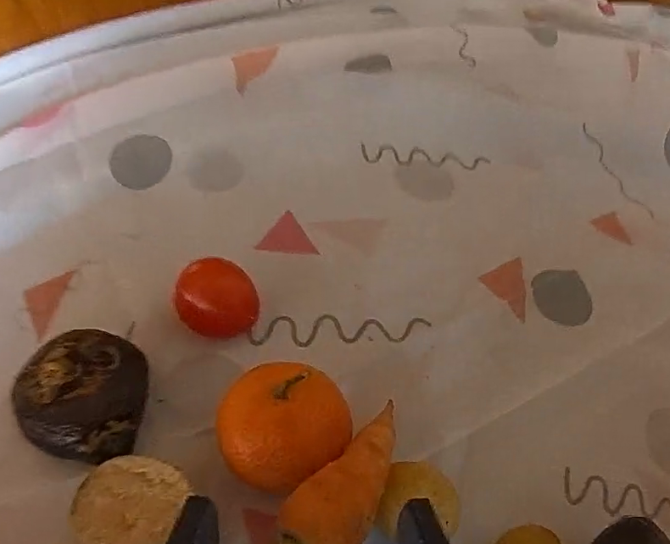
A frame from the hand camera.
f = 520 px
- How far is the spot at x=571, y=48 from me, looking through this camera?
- about 327 millimeters
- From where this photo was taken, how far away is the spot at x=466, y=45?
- about 301 millimeters
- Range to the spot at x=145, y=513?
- about 119 millimeters
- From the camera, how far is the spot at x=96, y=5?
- about 300 millimeters
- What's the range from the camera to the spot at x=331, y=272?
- about 210 millimeters
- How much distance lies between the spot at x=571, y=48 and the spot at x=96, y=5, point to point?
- about 328 millimeters
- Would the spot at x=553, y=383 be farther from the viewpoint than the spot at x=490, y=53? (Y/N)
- N
